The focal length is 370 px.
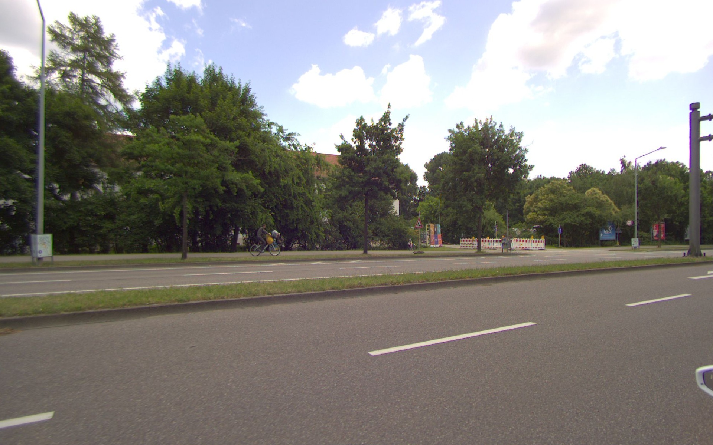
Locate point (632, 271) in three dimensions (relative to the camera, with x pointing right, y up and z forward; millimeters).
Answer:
(9294, -1500, 12421)

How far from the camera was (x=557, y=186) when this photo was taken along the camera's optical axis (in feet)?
168

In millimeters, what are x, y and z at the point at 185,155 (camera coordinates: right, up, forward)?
(-8283, 3196, 17450)

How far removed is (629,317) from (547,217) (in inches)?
1849

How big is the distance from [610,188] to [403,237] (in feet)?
175

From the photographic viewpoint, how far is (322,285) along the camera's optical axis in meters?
7.44

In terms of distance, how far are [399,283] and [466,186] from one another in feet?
76.0

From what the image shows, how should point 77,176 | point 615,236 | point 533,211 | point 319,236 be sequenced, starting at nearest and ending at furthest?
point 77,176 → point 319,236 → point 533,211 → point 615,236

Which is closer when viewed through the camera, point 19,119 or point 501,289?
point 501,289

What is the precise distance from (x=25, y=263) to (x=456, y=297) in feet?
51.4

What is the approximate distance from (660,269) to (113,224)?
27.9m

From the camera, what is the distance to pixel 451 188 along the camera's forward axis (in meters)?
28.2

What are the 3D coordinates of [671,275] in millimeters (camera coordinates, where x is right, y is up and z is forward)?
(9783, -1524, 11454)

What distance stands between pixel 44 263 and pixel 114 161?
595 inches

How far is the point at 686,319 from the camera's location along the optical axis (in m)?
6.01

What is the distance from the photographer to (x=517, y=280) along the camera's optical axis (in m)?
9.85

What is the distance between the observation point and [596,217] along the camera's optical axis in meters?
49.1

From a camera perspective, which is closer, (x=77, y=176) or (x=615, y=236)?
(x=77, y=176)

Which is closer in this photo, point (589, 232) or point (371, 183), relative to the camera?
point (371, 183)

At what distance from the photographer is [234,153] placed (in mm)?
23210

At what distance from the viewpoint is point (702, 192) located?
148 feet

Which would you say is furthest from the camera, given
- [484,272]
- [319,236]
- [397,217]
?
[397,217]

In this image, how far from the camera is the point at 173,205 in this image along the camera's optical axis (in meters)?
21.0
